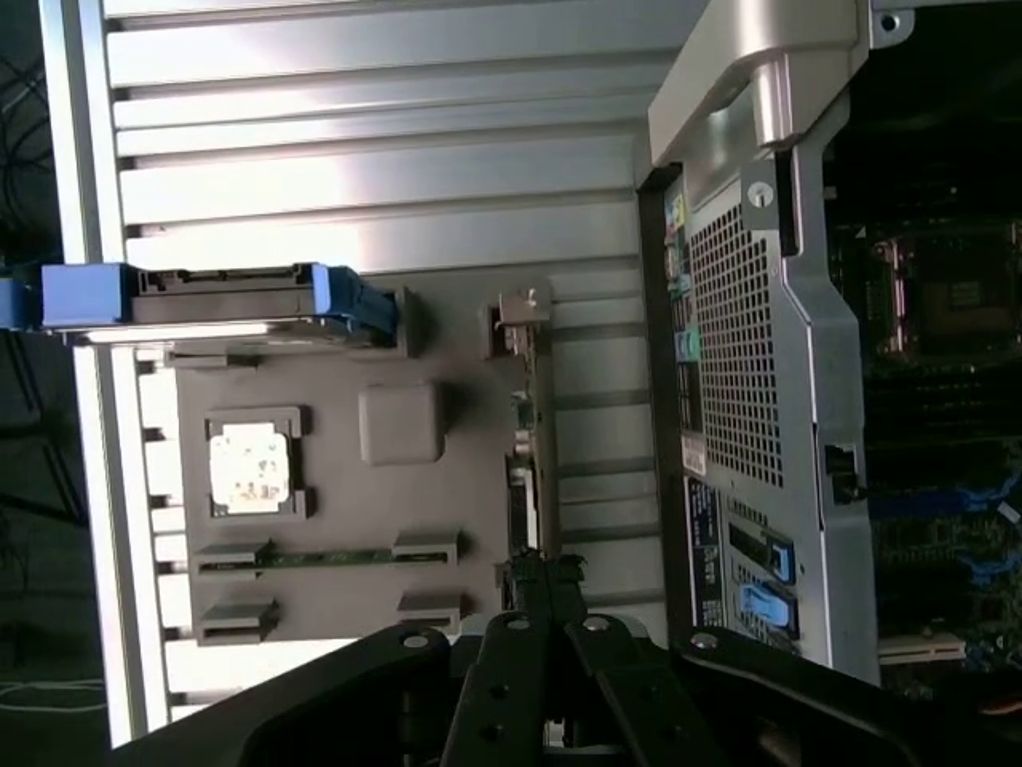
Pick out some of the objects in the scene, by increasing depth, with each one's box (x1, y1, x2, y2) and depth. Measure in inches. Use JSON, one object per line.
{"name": "silver computer case", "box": [645, 0, 897, 682], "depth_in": 8.7}
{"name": "computer processor chip", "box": [209, 422, 291, 515], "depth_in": 13.7}

